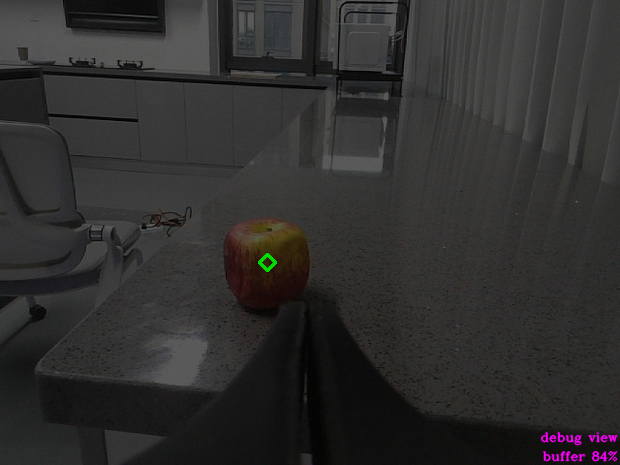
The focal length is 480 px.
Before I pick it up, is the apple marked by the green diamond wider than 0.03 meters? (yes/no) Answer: Yes.
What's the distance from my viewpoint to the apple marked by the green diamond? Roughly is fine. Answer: Estimated at 0.37 meters.
